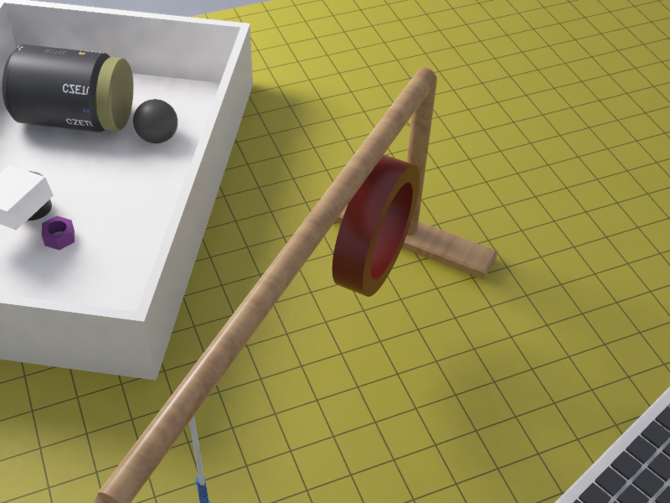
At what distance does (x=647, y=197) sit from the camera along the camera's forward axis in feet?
2.89

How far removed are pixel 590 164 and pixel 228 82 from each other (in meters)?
0.36

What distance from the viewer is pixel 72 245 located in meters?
0.82

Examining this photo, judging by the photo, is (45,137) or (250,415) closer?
(250,415)

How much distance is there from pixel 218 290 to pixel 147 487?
0.19m

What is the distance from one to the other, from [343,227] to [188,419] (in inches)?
7.75

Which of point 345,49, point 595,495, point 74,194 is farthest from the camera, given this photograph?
point 345,49

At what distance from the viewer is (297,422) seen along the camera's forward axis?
27.77 inches

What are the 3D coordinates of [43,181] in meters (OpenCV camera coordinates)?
(-0.248, -0.060, 0.789)

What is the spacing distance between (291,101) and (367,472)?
43.1cm

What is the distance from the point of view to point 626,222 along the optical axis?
2.811ft

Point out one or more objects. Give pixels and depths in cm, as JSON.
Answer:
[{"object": "ball", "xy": [155, 121], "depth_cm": 87.8}, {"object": "block", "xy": [21, 195], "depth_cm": 77.4}, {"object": "jar", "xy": [68, 88], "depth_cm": 86.4}]

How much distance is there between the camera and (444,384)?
73.2 cm

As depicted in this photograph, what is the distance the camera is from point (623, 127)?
0.95m

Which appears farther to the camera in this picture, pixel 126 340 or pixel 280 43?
pixel 280 43

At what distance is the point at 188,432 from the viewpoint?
69.7 centimetres

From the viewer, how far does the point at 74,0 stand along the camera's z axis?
2175mm

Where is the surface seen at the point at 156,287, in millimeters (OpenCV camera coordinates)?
(-134, 27, 694)
